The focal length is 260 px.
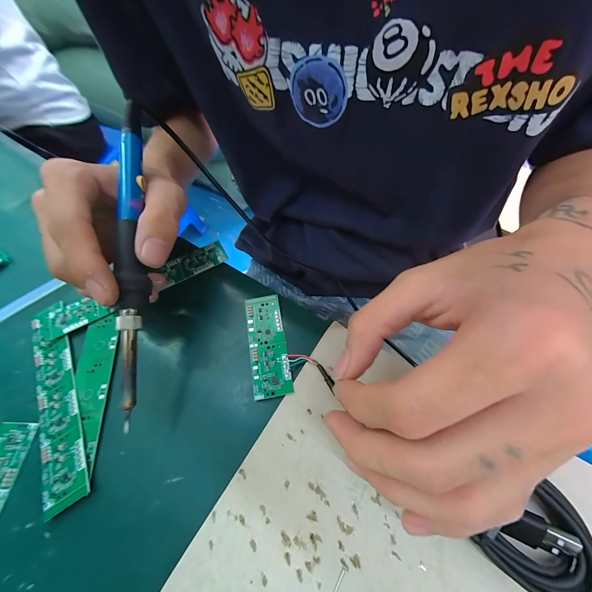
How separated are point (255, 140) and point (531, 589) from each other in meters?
0.366

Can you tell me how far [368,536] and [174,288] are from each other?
7.75 inches

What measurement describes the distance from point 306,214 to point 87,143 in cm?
100.7

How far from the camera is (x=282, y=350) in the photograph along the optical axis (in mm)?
175

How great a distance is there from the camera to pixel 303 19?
0.569 feet

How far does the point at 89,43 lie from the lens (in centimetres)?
138.7

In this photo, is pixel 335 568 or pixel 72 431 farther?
pixel 72 431

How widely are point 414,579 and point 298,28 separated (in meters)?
0.327

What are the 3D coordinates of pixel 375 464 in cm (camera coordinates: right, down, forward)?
(3.0, 6.4, 9.8)

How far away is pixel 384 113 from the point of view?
210mm

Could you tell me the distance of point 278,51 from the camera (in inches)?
7.73

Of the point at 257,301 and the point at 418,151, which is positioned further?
the point at 418,151

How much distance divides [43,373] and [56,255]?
0.092m

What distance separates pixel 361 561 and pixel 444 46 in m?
0.301

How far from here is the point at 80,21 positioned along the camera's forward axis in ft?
4.402

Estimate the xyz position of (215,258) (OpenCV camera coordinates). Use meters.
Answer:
(-0.069, -0.032, 0.219)

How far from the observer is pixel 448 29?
0.527 feet

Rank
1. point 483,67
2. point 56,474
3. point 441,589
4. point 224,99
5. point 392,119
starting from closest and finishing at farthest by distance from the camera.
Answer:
1. point 441,589
2. point 56,474
3. point 483,67
4. point 392,119
5. point 224,99

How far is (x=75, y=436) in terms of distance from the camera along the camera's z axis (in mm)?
156

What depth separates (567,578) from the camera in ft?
0.345

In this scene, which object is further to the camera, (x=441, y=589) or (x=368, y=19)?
(x=368, y=19)

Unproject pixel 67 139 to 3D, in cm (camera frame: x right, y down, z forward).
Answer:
(-73.3, -50.3, 82.4)

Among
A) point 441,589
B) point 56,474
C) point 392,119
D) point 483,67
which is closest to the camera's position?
point 441,589
